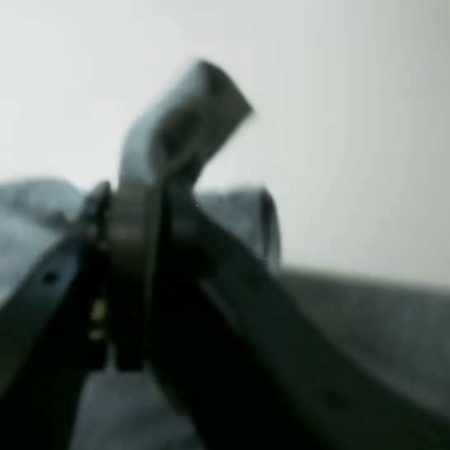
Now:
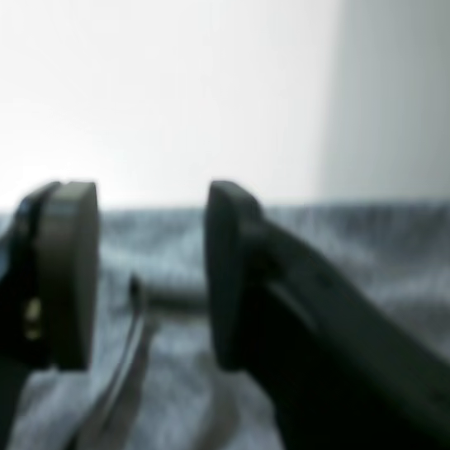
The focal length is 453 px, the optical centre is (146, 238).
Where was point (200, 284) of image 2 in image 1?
hidden
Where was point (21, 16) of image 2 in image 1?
[117, 23]
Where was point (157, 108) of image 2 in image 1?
[268, 145]
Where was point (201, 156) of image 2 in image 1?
[319, 211]
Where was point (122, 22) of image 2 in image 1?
[233, 37]
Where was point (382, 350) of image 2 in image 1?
on the gripper
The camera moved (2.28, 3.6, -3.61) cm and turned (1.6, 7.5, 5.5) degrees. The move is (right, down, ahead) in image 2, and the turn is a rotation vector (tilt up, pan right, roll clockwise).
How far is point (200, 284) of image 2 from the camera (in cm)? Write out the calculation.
Same point in image 1: hidden, so can't triangulate
Depth: about 23.3 cm
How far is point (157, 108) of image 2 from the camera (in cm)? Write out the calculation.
Same point in image 1: (268, 145)
Lens distortion: small
With the camera's turn undone = (268, 145) rotated by (-1.6, -7.5, -5.5) degrees = (197, 152)
Disparity in y = 152 - 108 = 44 px
Pixels from centre = 152 - 238 = -86 px
Depth = (focal length * move down - pixels from centre * move ahead) / disparity = (453 * 3.6 - (-86) * (-3.61)) / 44 = (1630.8 - 310.46) / 44 = 1320.34 / 44 = 30.0 cm
